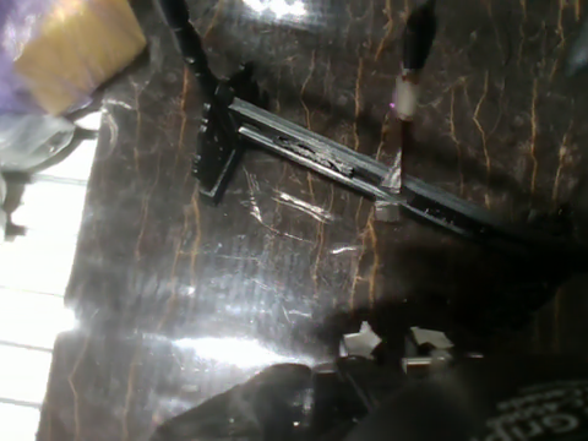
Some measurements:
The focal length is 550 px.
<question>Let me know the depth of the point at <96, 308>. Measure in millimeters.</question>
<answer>Its depth is about 448 mm.</answer>
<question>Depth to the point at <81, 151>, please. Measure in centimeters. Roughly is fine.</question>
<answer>It's 47 cm away.</answer>
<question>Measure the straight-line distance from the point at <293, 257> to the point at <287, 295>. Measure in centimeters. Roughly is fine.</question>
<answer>Close to 3 cm.</answer>
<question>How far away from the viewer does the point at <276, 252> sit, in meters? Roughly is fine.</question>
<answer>Maybe 0.45 m.</answer>
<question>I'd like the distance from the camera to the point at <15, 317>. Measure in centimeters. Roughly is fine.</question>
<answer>Roughly 45 cm from the viewpoint.</answer>
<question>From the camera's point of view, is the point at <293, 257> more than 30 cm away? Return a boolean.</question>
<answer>true</answer>
